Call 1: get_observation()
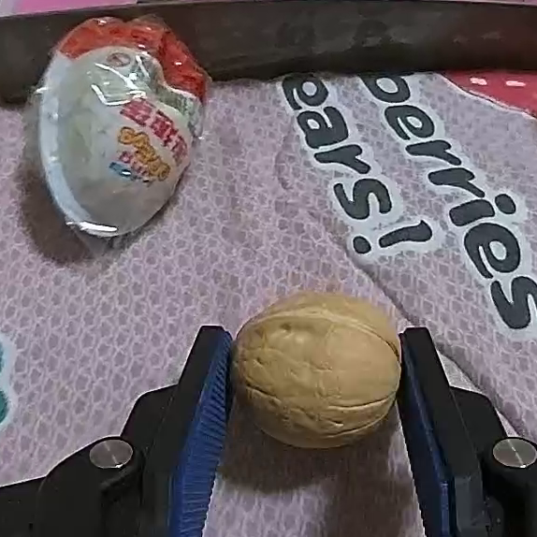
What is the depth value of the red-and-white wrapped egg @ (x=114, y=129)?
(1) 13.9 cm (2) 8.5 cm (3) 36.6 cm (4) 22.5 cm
(1) 13.9 cm

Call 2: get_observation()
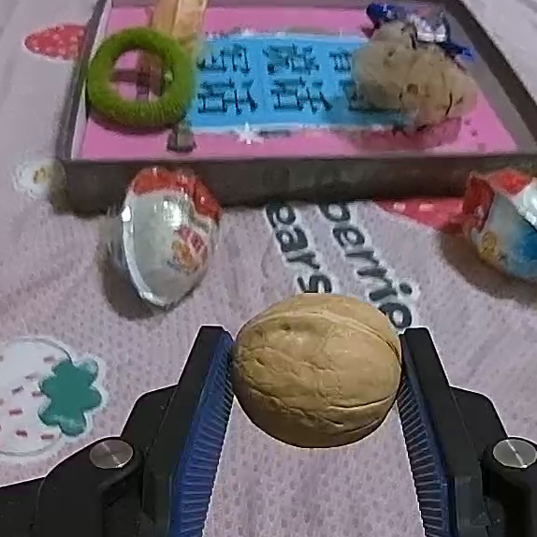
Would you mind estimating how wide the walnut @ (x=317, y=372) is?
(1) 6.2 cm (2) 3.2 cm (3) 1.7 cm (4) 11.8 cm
(2) 3.2 cm

